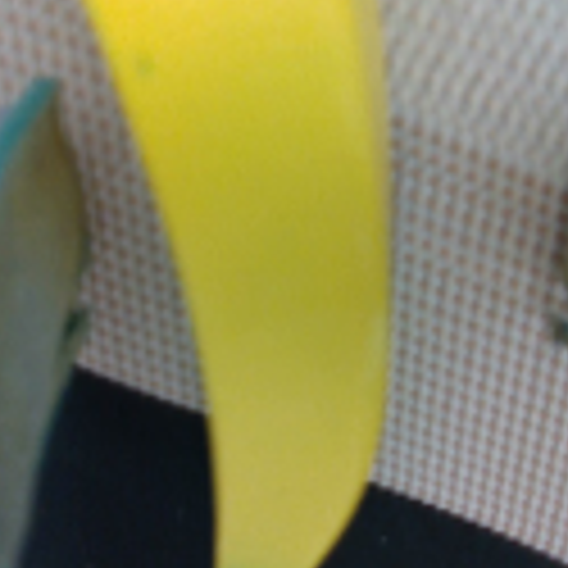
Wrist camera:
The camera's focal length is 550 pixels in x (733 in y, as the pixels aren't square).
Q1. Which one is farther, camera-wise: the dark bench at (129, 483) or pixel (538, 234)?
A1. The dark bench at (129, 483)

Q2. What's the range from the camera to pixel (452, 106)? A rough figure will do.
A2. Approximately 6 centimetres

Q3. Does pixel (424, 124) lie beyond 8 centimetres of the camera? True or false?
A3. False

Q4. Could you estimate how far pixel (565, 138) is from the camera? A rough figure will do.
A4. Approximately 6 centimetres

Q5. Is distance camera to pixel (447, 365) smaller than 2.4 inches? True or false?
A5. False

